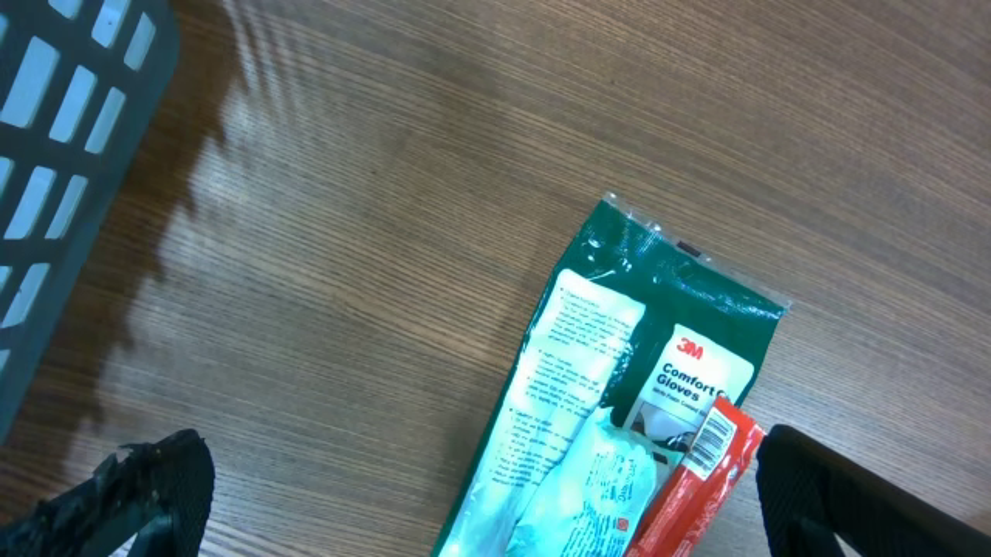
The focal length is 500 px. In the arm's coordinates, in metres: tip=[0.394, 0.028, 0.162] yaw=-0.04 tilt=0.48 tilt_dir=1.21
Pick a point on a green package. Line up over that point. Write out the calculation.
Green package: pixel (648, 334)
Where the gripper would land: (441, 342)
Offset right in the image: about 0.110 m
Offset up in the image: about 0.004 m
Image right, in the arm's axes = (cos(yaw), sin(yaw)) = (cos(-0.04), sin(-0.04)) = (0.999, -0.040)
Image up, in the arm's axes = (-sin(yaw), cos(yaw)) = (0.040, 0.999)
Move = offset right * image right + offset up * image up = 0.110 * (0.999, -0.040) + 0.004 * (0.040, 0.999) = (0.110, 0.000) m
New position = tip + move = (0.394, 0.028) + (0.110, 0.000) = (0.504, 0.028) m
Distance to move = sqrt(0.110^2 + 0.000^2) = 0.110 m
Already lined up (within 0.02 m)? 0.110 >= 0.02, so no
